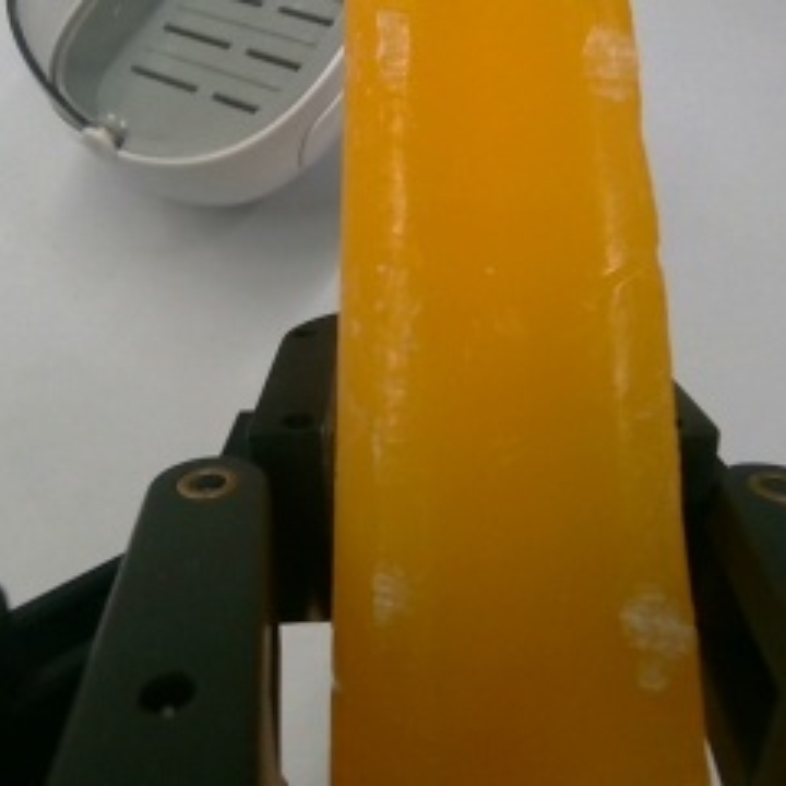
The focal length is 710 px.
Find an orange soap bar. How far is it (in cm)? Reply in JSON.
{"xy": [519, 663], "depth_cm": 6.7}
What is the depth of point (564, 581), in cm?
6.9
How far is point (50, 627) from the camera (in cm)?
6.8
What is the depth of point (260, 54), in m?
0.189
